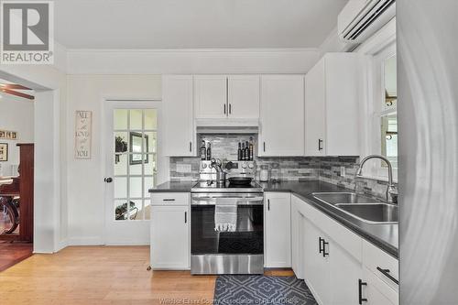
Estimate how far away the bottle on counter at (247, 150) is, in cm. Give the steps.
Endpoints: (247, 141), (247, 160)
Physical size ≈ 26.2 cm
Size in pixels = 160 − 141 = 19 px
Focal length ≈ 260 px
Distance = focal length × physical size / size in pixels = 260 × 26.2 / 19 = 358.5 cm
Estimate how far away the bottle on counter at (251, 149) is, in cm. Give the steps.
Endpoints: (251, 136), (251, 160)
Physical size ≈ 32.7 cm
Size in pixels = 160 − 136 = 24 px
Distance = focal length × physical size / size in pixels = 260 × 32.7 / 24 = 354.2 cm
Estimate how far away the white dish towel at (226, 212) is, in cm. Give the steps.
Endpoints: (226, 197), (225, 231)
Physical size ≈ 35.2 cm
Size in pixels = √((226 − 225)² + (231 − 197)²) = 34 px
Distance = focal length × physical size / size in pixels = 260 × 35.2 / 34 = 269.2 cm
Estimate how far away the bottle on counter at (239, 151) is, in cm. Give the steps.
Endpoints: (239, 142), (239, 160)
Physical size ≈ 25.0 cm
Size in pixels = 160 − 142 = 18 px
Distance = focal length × physical size / size in pixels = 260 × 25.0 / 18 = 361.1 cm
